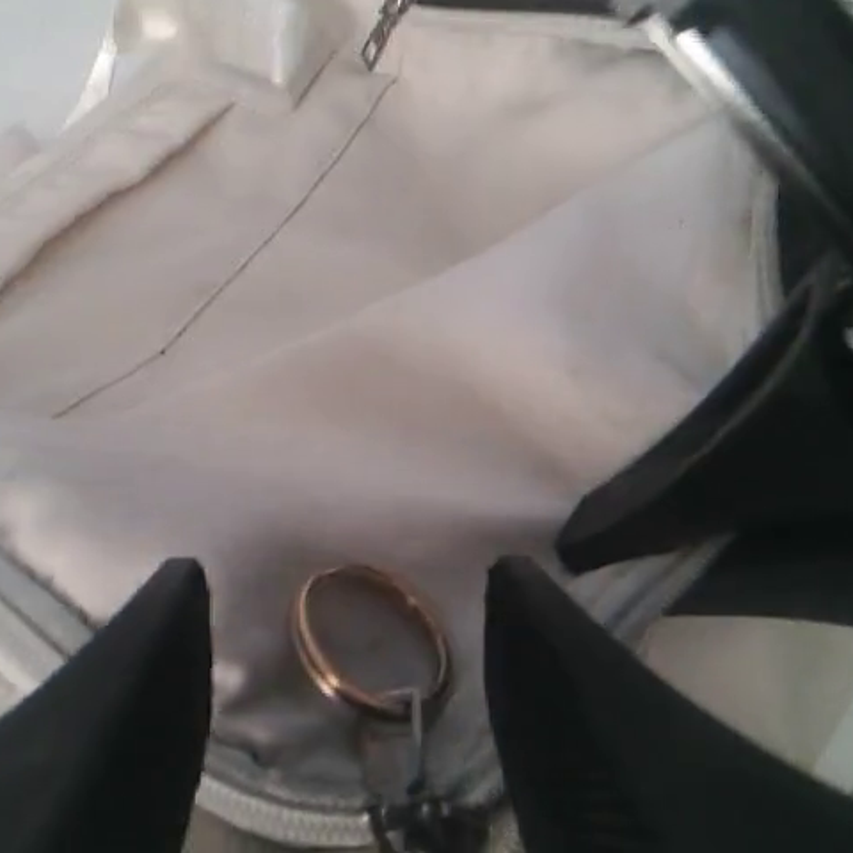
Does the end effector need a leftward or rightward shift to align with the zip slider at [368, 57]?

right

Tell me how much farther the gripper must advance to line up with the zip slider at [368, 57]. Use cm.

33.4 cm

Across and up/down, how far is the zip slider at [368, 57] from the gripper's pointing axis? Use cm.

right: 1.5 cm, then up: 7.2 cm

